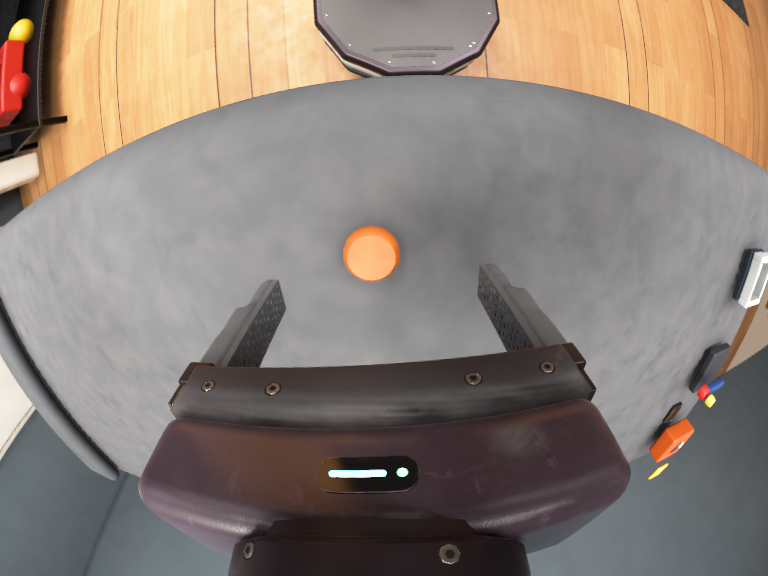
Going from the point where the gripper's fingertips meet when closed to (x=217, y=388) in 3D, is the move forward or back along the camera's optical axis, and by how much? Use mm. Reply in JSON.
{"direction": "back", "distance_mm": 94}

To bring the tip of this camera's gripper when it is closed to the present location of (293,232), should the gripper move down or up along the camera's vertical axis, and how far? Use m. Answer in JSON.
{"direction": "up", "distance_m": 0.048}

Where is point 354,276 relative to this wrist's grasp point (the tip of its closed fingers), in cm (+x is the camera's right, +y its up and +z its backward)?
(-2.4, 1.0, -10.4)

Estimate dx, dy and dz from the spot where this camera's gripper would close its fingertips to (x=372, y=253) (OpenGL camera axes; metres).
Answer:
(-0.007, 0.028, -0.079)

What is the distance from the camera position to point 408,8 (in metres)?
0.542

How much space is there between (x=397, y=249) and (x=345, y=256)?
43mm

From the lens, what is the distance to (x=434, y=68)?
2.065ft

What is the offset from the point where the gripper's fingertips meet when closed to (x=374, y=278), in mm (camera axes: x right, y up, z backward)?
(-5, 8, -90)

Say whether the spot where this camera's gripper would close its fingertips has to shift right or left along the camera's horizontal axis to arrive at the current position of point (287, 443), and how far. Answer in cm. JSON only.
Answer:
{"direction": "left", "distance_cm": 1.8}

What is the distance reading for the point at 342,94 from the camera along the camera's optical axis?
20.8 cm

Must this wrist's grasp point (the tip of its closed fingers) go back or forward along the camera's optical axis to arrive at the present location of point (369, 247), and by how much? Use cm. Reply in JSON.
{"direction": "forward", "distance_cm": 7.7}

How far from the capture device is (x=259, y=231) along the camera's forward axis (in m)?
0.246

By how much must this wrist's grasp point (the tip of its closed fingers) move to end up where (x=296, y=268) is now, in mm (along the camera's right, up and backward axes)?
(-77, 17, -100)

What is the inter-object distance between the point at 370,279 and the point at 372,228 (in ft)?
0.142

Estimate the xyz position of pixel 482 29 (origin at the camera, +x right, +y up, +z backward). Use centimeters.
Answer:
(26.4, 69.4, -56.4)

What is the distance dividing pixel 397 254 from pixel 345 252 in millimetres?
43

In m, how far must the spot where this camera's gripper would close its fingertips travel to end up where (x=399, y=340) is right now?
0.150

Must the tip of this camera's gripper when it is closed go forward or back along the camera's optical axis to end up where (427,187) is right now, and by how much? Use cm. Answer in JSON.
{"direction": "forward", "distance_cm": 6.7}

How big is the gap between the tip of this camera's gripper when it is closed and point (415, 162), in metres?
0.117

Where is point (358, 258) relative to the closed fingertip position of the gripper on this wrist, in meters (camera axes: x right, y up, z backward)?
(-0.018, 0.024, -0.081)
